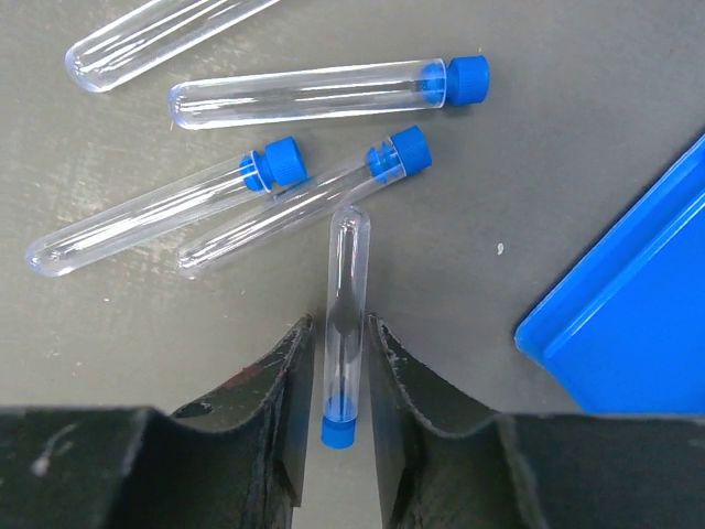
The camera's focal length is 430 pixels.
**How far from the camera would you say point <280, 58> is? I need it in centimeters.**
12 centimeters

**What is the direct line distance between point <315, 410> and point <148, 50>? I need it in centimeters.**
13 centimeters

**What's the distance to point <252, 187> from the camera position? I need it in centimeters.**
12 centimeters

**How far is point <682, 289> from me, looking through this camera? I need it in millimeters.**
115 millimeters

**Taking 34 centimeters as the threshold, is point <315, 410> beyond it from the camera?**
No

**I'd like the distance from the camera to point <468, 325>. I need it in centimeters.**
16 centimeters

